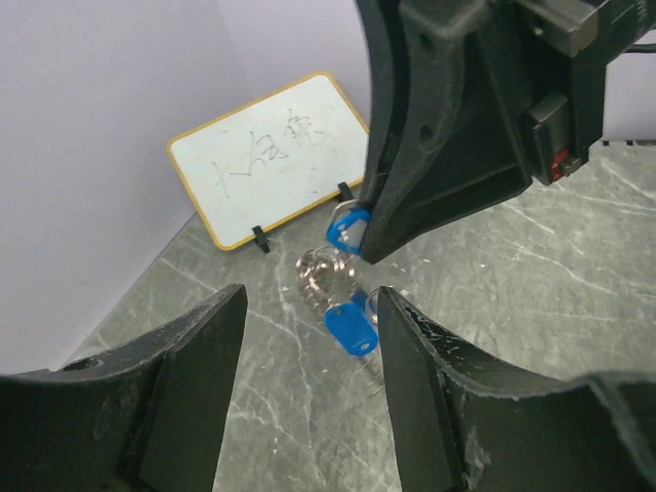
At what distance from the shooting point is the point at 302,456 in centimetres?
37.7

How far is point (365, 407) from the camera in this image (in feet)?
1.298

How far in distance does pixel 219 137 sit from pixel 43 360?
0.409 metres

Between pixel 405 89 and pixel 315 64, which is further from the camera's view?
pixel 315 64

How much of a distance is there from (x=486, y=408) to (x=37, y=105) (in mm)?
631

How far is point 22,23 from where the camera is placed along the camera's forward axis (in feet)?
1.570

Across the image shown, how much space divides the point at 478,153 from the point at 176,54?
0.671m

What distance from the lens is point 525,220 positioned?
0.512 meters

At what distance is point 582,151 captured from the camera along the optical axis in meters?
0.146

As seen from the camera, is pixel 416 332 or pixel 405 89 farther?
pixel 405 89

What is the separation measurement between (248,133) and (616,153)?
1.778ft

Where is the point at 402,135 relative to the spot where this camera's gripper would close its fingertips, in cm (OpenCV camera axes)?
(2.7, -6.2, 0.4)

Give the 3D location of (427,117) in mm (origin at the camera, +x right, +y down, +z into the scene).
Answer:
(31, -41, 124)

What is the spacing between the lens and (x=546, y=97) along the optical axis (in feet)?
0.414

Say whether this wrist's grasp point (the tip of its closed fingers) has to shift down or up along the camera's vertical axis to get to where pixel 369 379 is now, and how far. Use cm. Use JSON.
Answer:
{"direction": "down", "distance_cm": 11.7}

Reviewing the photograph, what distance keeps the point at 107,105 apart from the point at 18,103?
0.117 m

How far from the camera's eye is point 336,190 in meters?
0.623

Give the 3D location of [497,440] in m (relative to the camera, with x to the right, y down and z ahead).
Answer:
(0.022, 0.025, 0.052)

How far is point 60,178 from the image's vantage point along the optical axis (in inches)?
21.29

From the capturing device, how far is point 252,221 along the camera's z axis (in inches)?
23.75

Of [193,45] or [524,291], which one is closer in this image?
[524,291]

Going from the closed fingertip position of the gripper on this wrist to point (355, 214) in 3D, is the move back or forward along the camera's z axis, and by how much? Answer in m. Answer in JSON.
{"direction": "forward", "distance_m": 0.023}

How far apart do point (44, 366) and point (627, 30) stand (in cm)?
68.8

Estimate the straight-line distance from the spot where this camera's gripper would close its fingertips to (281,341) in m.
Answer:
0.347

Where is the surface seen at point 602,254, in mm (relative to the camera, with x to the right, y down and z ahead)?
(309, 7, 446)

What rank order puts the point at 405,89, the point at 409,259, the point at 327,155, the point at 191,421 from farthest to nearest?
the point at 327,155 → the point at 409,259 → the point at 405,89 → the point at 191,421

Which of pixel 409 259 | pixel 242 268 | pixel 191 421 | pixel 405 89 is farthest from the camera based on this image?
pixel 242 268
